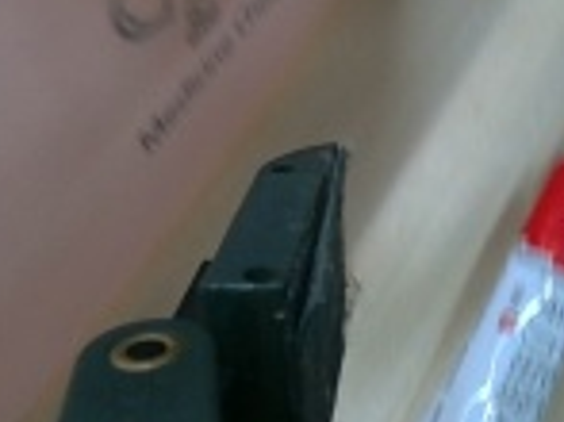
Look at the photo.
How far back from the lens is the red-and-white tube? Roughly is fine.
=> 7 inches
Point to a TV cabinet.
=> TV cabinet not found
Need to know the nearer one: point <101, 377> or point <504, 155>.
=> Point <101, 377>
